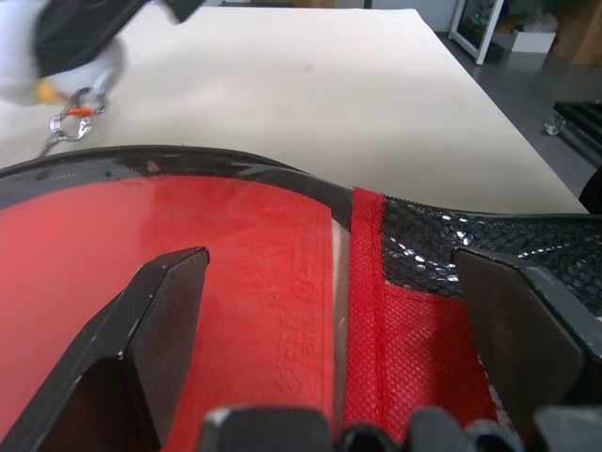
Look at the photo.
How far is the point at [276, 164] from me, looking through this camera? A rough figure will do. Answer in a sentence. It's roughly 185 mm from the lens.
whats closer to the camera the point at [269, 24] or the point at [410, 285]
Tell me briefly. Should be the point at [410, 285].
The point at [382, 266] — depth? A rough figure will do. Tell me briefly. Maybe 133 mm.
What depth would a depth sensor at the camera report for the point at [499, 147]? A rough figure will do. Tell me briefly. Roughly 233 mm.
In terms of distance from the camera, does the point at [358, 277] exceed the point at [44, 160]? No.
